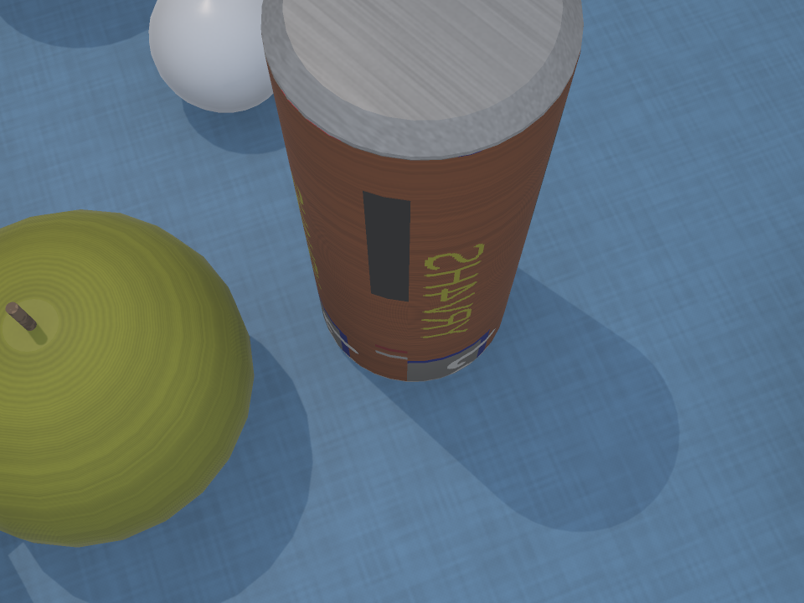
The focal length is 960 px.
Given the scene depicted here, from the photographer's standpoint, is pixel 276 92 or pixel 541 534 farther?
pixel 541 534

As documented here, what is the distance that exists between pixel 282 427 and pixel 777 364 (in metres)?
0.141

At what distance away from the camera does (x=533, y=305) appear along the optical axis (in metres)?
0.278

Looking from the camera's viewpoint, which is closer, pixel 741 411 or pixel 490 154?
pixel 490 154

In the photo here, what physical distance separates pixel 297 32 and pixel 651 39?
192 mm

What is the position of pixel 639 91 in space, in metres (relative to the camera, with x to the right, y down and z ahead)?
(0.075, -0.067, 0.304)

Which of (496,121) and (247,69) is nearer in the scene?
(496,121)

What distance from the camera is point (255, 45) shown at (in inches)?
10.56

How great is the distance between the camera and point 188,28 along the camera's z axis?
0.867 ft

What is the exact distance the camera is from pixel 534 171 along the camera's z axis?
0.172 meters

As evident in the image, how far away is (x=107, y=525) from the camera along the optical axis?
21.0 cm

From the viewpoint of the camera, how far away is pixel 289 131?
0.542 ft

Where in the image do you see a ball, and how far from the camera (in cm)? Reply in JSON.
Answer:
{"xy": [211, 52], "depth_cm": 26.5}

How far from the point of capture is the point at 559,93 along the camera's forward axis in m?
0.151

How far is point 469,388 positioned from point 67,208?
133 mm

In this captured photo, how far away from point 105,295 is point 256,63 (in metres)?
0.098

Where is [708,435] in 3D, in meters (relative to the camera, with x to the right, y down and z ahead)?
(0.085, 0.037, 0.264)

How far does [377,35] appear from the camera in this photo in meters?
0.151
